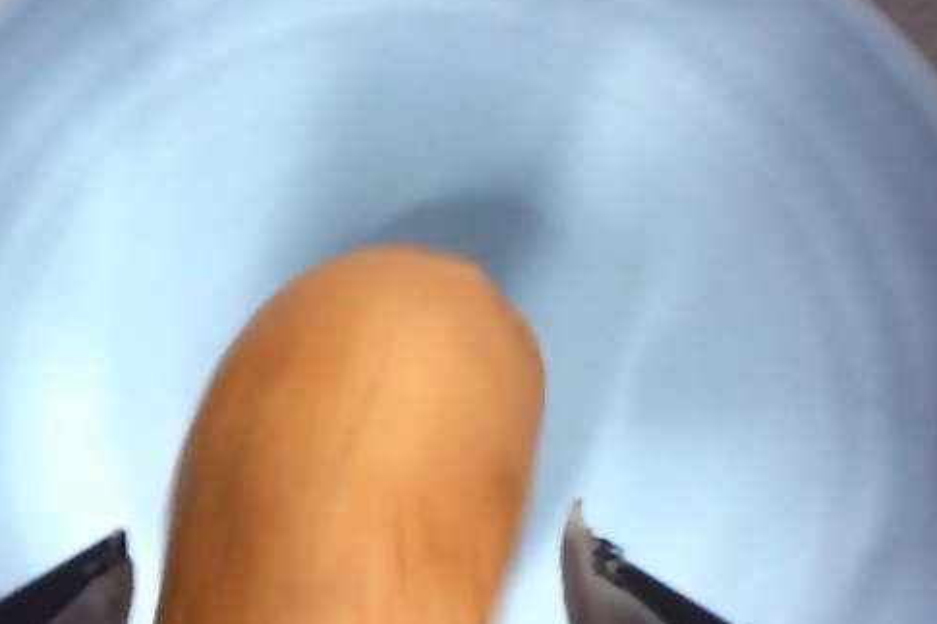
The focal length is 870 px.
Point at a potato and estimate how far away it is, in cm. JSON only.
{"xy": [350, 489], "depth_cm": 11.1}
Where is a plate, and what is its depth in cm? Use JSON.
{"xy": [659, 122], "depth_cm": 14.6}
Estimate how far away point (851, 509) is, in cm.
15.7
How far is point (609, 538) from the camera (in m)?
0.164
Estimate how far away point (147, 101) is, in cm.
14.5
